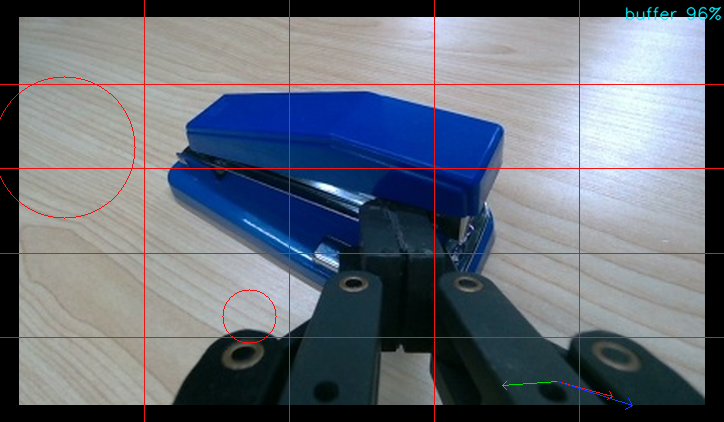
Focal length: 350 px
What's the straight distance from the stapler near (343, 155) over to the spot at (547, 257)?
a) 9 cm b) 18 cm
a)
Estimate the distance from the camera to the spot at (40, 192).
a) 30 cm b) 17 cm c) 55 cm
b)
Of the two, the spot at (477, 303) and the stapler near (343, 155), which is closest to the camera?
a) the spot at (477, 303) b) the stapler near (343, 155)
a)
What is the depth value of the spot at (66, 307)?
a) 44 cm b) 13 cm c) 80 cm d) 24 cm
b)
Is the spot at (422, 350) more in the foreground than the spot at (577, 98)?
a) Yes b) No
a)
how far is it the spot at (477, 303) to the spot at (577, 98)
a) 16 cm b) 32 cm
a)
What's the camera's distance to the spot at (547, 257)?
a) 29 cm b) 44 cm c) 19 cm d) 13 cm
d)
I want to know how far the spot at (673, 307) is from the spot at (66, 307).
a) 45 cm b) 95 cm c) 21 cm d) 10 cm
c)
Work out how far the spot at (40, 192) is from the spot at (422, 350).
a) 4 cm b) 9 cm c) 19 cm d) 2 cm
c)
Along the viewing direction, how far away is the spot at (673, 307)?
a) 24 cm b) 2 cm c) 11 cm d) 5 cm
c)
